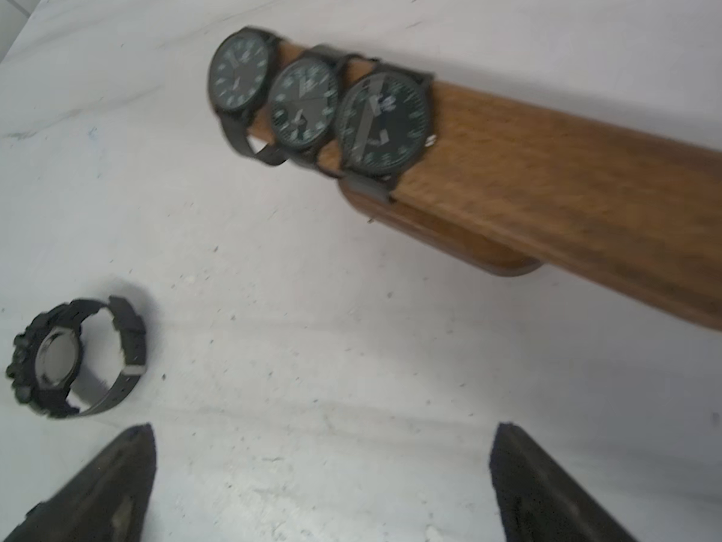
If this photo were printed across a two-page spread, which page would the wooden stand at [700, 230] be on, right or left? Right.
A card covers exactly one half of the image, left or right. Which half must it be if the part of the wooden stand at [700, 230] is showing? Left.
